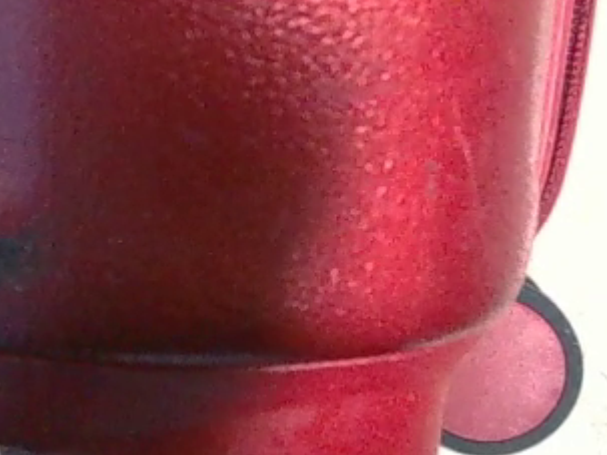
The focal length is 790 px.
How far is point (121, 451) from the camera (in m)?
0.06
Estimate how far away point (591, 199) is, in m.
0.26
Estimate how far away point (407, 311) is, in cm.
6.3
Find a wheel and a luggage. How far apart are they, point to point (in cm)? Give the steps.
Wheel: pixel (515, 373), depth ≈ 27.3 cm
Luggage: pixel (167, 43), depth ≈ 5.3 cm
Gap across the image ≈ 12.8 cm
Depth gap = 27.3 − 5.3 = 22.0 cm
Total distance = √(gap across the image² + depth gap²) = √(12.8² + 22.0²) = 25.5 cm
